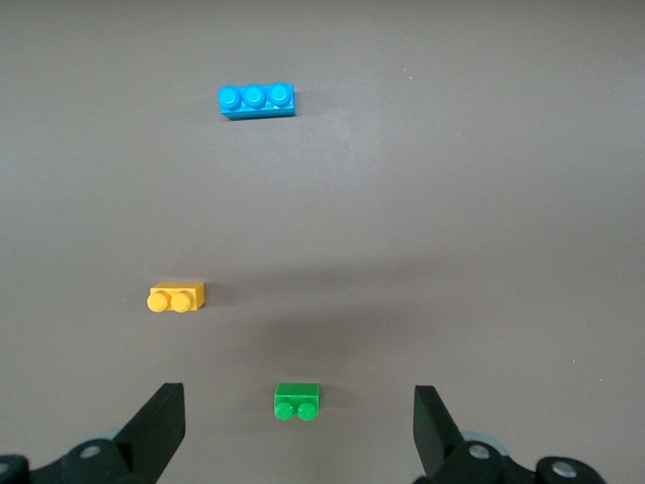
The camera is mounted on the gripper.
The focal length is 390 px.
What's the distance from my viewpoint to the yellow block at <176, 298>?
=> About 52.0 centimeters.
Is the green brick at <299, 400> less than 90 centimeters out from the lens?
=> Yes.
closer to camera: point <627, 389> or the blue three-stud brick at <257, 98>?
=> The blue three-stud brick at <257, 98>.
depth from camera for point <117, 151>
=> About 54.0 centimeters.
